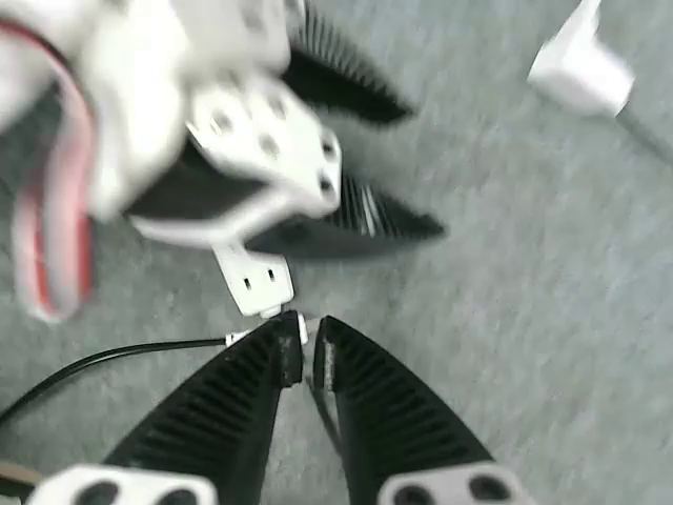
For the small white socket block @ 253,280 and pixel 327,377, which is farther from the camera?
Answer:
The small white socket block @ 253,280.
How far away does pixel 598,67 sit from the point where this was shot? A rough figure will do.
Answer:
10 inches.
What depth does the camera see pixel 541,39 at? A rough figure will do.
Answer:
11 inches.
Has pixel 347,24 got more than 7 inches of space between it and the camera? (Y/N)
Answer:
Y.
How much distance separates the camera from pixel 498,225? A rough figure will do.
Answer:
11 inches.
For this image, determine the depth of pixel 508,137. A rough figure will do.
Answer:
11 inches.
